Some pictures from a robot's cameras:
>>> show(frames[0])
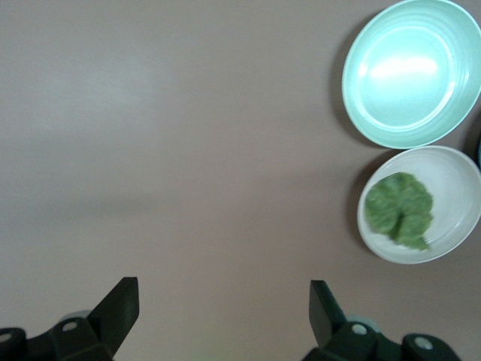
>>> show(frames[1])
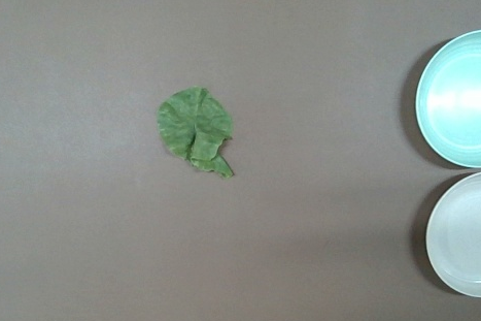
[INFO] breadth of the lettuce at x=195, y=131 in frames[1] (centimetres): 11.0
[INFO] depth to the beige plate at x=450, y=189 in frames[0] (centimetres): 46.7
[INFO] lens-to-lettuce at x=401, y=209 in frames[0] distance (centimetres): 46.7
